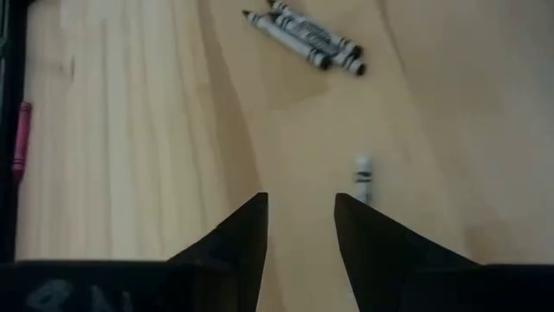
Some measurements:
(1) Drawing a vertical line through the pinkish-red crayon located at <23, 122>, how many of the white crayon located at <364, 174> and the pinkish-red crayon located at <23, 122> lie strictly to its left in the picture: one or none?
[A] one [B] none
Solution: [B] none
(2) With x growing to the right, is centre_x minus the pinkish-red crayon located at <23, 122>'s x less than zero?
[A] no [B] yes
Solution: [A] no
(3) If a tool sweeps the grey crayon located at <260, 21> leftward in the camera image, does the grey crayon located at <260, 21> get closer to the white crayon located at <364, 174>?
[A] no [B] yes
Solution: [A] no
